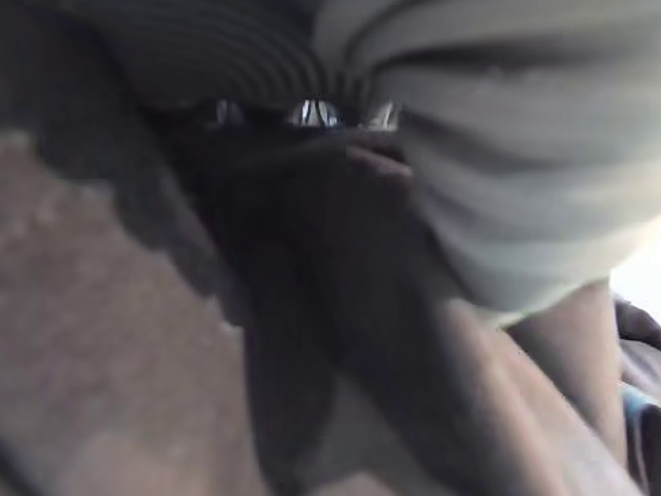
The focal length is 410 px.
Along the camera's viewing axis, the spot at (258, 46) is 7.8 cm out.
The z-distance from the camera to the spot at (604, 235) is 7.6 cm.
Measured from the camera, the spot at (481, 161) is 6.9 cm away.
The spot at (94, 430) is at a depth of 6.4 cm.
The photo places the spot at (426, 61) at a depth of 6.5 cm.
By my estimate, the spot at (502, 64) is 5.9 cm from the camera.
